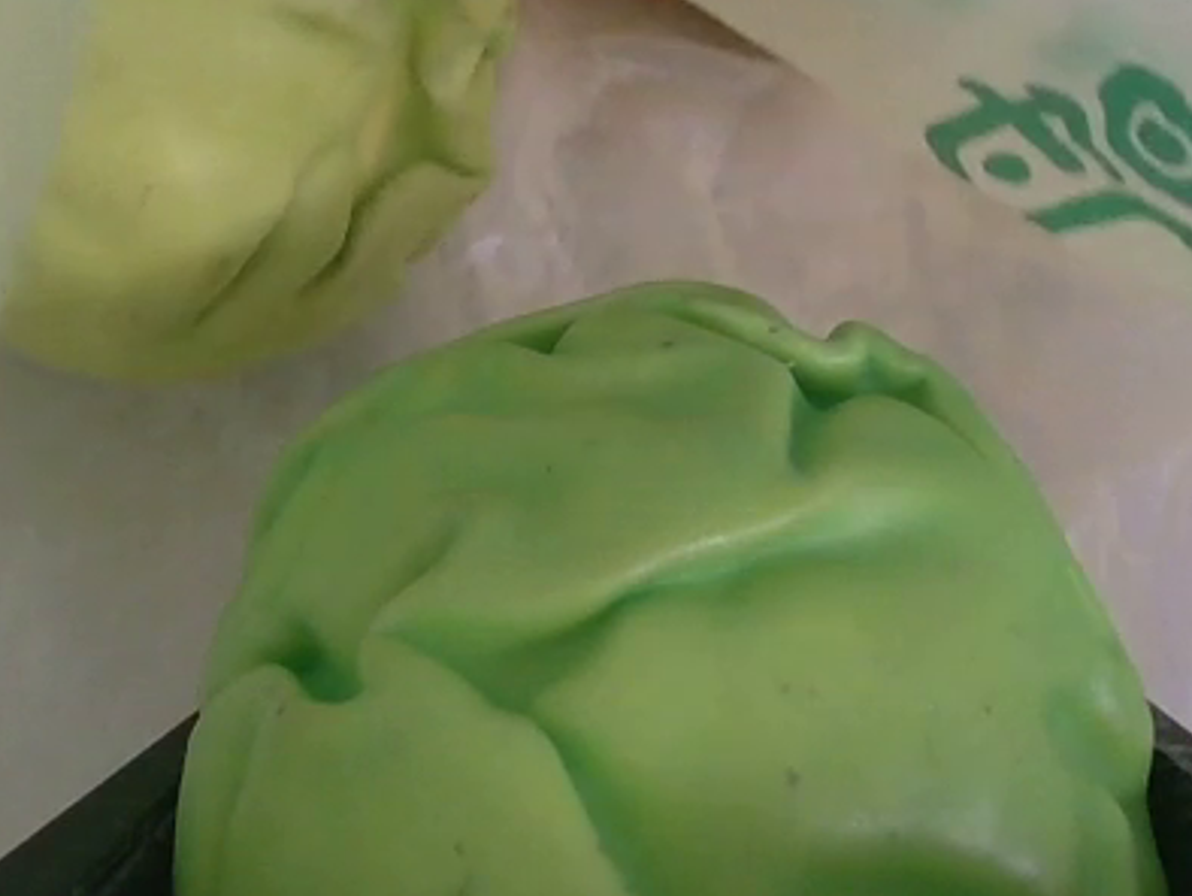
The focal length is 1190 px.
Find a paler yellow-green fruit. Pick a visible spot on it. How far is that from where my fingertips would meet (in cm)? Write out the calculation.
Where the fingertips would meet: pixel (672, 756), depth ≈ 9.6 cm
Paler yellow-green fruit: pixel (307, 7), depth ≈ 12.9 cm
Forward = object depth - fingertip depth = 12.9 - 9.6 = 3.3 cm
Right of the fingertips ≈ -3.9 cm
Down from the fingertips ≈ -7.0 cm
Total distance = √(forward² + right² + down²) = √(3.3² + (-3.9)² + (-7.0)²) = 8.7 cm
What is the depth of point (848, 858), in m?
0.068
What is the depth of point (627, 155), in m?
0.183
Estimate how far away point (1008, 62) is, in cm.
8.9
